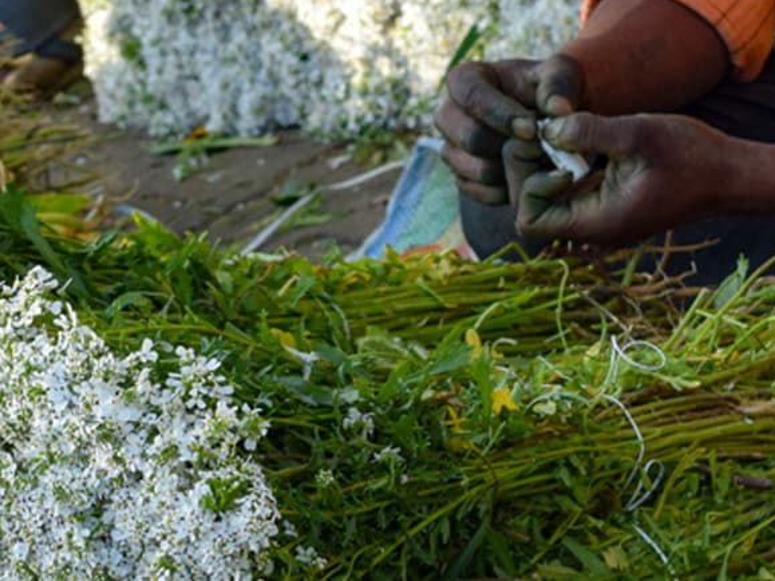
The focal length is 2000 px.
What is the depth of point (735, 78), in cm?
209.0
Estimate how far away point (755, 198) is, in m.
1.75
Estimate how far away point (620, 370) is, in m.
1.52
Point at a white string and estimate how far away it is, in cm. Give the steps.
Position in the image: (639, 490)
Opposite edges: (615, 338), (673, 576)
Span in pixels = √((673 − 615)² + (576 − 338)²) = 245 px
Physical span ≈ 18.0 cm
Depth = focal length × physical span ÷ span in pixels = 2000 × 18.0 ÷ 245 = 146.9 cm
